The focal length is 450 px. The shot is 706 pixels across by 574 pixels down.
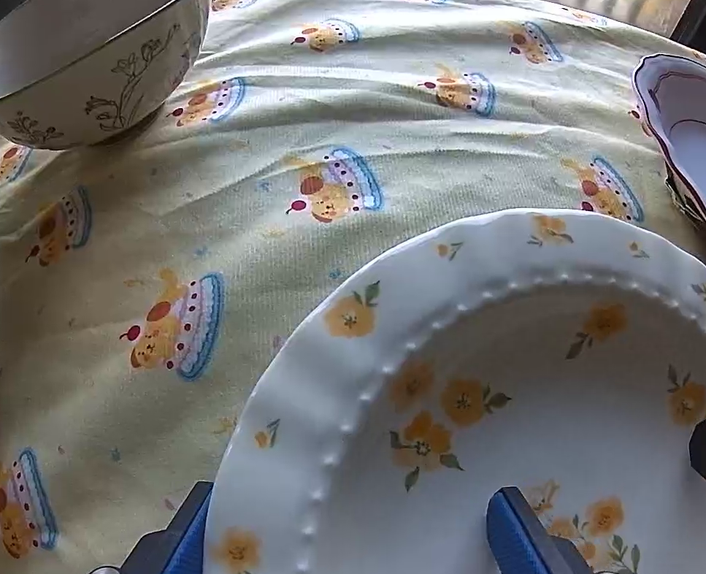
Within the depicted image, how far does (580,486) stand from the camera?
114mm

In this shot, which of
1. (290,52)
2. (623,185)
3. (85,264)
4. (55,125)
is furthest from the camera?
(290,52)

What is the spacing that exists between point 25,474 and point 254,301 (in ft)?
0.346

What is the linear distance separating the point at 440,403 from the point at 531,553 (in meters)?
0.048

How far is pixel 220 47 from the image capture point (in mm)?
216

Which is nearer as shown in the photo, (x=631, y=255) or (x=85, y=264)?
(x=631, y=255)

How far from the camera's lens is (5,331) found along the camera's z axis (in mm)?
144

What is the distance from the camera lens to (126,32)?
0.381 feet

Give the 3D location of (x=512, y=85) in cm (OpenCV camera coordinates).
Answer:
(7.9, -10.5, 20.3)

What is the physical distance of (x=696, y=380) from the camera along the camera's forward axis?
11.6cm

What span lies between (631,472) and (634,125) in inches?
7.11

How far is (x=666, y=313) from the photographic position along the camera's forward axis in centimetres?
11.6

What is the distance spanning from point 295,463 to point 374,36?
0.708ft

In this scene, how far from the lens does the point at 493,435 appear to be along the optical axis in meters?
0.119

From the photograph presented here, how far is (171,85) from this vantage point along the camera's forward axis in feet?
0.543

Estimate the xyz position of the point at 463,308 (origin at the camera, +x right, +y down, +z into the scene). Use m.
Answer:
(0.028, 0.005, 0.113)

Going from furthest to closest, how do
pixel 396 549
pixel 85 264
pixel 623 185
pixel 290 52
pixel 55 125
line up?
pixel 290 52
pixel 623 185
pixel 85 264
pixel 55 125
pixel 396 549

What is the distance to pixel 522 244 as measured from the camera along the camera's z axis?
12.0 cm

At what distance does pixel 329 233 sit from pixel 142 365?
0.078 meters

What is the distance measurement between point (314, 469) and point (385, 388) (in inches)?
1.00

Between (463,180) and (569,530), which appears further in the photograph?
(463,180)

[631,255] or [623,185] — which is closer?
[631,255]

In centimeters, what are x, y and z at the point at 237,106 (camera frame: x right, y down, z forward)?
(-5.2, -8.5, 19.1)
